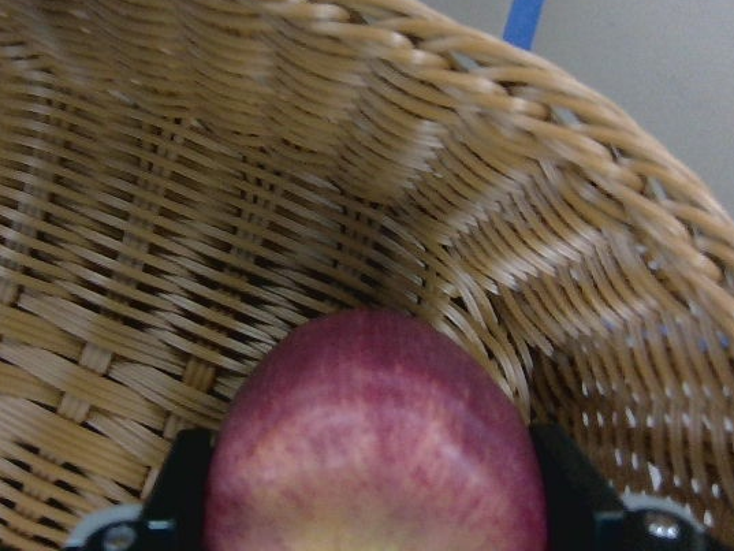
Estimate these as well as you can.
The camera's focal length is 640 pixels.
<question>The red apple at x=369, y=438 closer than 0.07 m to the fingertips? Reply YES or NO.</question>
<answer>YES</answer>
